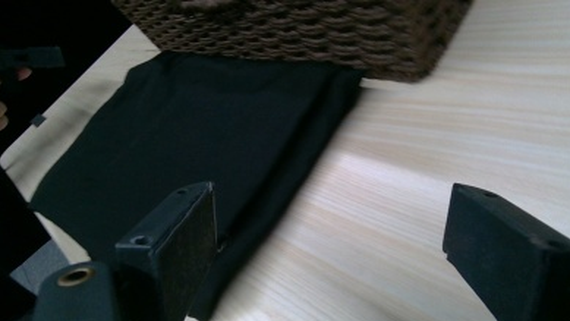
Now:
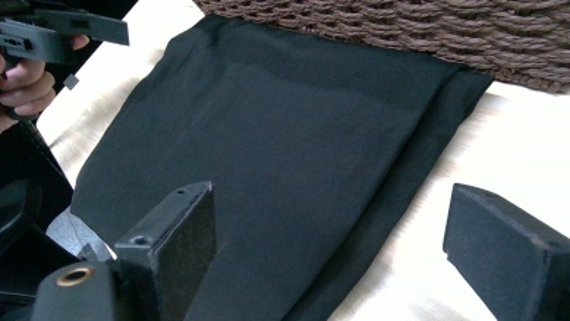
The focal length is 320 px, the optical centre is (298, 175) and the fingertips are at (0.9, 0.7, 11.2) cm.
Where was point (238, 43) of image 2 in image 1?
[186, 69]
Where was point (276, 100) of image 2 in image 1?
[213, 106]
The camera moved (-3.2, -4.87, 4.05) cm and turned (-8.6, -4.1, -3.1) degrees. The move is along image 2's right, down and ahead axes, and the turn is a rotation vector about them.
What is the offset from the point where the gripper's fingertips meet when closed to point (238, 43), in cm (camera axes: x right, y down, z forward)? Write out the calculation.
Match in image 1: (186, 69)
Lens distortion: small
Corrected for the turn = (186, 69) rotated by (8.6, 4.1, 3.1) degrees = (212, 10)
Disparity in y = 10 - 43 = -33 px
Pixels from centre = 10 - 175 = -165 px
Depth = (focal length * move down - pixels from centre * move ahead) / disparity = (320 * (-4.87) - (-165) * 4.05) / (-33) = (-1558.4 - (-668.25)) / (-33) = -890.15 / (-33) = 27.0 cm
Right of the camera: about -5.1 cm
Down from the camera: about -11.3 cm
From the fingertips = (right, down, depth) - fingertips = (-5.1, -11.3, 27.0) - (0.9, 0.7, 11.2) = (-6.0, -12.0, 15.8) cm
If I closed now, would that point be between the fingertips? no
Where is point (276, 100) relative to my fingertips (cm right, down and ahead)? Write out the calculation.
Match in image 1: (213, 106)
Lens distortion: small
Corrected for the turn = (213, 106) rotated by (8.6, 4.1, 3.1) degrees = (239, 51)
Disparity in y = 51 - 100 = -49 px
Pixels from centre = 51 - 175 = -124 px
Depth = (focal length * move down - pixels from centre * move ahead) / disparity = (320 * (-4.87) - (-124) * 4.05) / (-49) = (-1558.4 - (-502.2)) / (-49) = -1056.2 / (-49) = 21.6 cm
Right of the camera = (x - centre x) * depth / focal length = (276 - 298) * 21.6 / 320 = -1.5 cm
Down from the camera = (y - centre y) * depth / focal length = (100 - 175) * 21.6 / 320 = -5.1 cm
From the fingertips = (right, down, depth) - fingertips = (-1.5, -5.1, 21.6) - (0.9, 0.7, 11.2) = (-2.4, -5.8, 10.4) cm
If I closed now, would that point be between the fingertips? no
